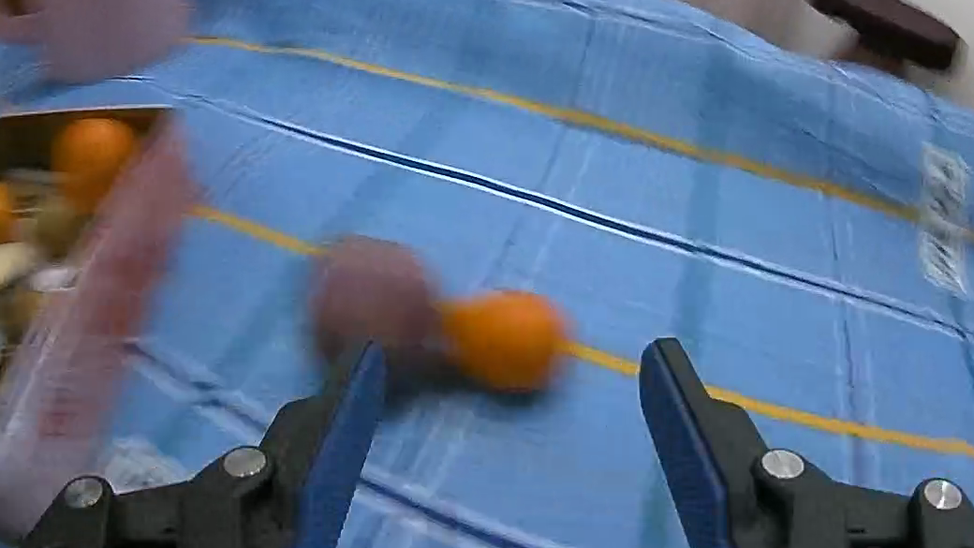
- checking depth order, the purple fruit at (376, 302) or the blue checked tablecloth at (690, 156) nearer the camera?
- the purple fruit
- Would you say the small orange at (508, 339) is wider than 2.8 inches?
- no
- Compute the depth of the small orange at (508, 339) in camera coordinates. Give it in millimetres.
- about 185 millimetres
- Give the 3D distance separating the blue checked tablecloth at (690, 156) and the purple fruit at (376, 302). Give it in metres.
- about 0.21 metres
